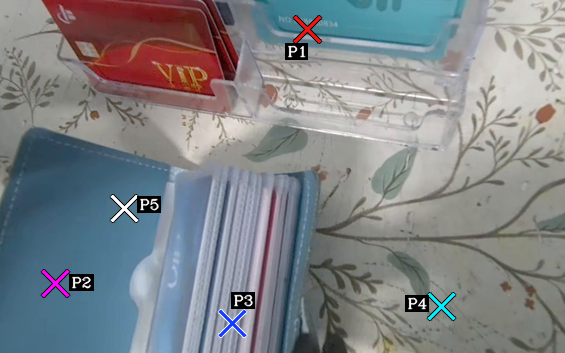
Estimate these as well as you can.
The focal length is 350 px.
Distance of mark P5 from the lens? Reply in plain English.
The depth is 16.4 centimeters.

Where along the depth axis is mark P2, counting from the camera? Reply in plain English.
Looks like 14.3 centimeters.

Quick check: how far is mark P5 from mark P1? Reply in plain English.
10.9 centimeters

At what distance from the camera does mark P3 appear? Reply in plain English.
Depth: 12.4 centimeters.

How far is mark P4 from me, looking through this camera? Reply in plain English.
Around 15.0 centimeters.

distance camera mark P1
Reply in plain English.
15.4 centimeters.

